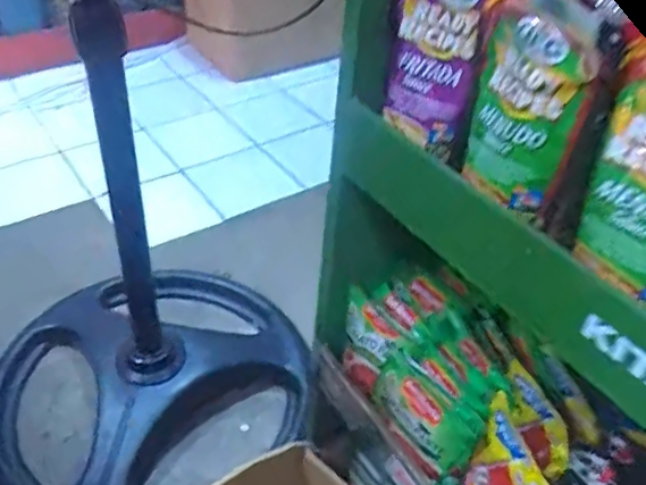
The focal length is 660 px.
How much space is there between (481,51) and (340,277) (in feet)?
0.901

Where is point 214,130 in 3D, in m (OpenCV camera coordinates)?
(-0.267, -0.275, 1.583)

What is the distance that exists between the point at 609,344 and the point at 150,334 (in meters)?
0.729

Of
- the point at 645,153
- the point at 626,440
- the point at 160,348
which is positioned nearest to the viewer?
the point at 645,153

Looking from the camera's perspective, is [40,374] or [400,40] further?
[40,374]

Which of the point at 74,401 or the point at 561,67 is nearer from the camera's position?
the point at 561,67

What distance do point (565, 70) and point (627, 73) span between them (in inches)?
1.15

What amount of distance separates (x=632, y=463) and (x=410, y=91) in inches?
12.73

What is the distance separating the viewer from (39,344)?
102.2 cm

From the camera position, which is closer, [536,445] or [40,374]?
[536,445]

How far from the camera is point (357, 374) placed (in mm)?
629

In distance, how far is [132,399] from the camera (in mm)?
905

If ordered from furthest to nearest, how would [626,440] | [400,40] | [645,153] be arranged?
[626,440]
[400,40]
[645,153]

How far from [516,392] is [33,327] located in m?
0.792

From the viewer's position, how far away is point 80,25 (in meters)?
0.615

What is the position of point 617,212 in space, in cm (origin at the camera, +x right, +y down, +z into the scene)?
(15.2, -1.5, 34.4)

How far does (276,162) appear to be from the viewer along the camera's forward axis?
164.8 centimetres

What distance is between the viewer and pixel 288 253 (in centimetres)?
139.9

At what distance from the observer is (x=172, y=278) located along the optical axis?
1119mm

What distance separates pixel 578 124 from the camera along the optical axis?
35.1 cm

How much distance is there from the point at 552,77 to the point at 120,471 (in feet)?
2.492

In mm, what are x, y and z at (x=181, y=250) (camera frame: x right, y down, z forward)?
(-293, 16, 1340)

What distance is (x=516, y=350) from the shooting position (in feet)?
1.890
